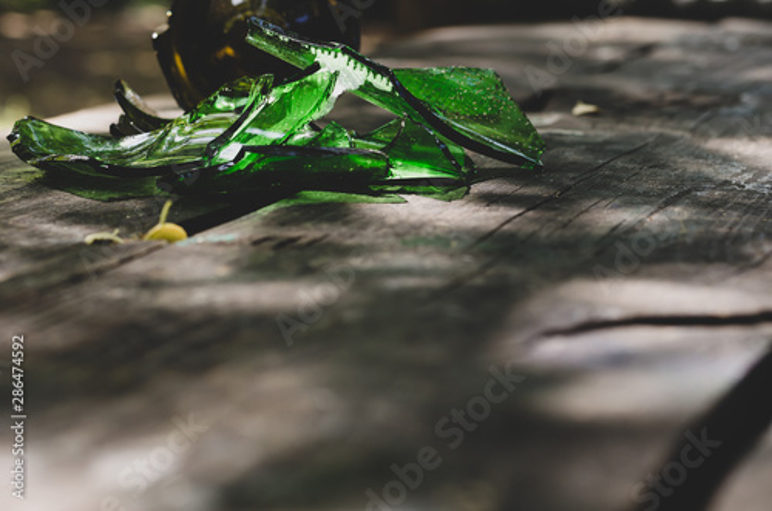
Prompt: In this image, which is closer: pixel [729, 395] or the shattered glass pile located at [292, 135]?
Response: Pixel [729, 395]

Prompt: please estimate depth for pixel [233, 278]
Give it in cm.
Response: Approx. 33.1 centimetres

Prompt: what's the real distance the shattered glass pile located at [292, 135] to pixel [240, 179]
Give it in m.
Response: Approx. 0.030 metres

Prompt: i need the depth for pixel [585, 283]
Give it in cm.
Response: Approx. 32.4 centimetres

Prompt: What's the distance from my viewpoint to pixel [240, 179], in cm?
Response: Approx. 40.2 centimetres

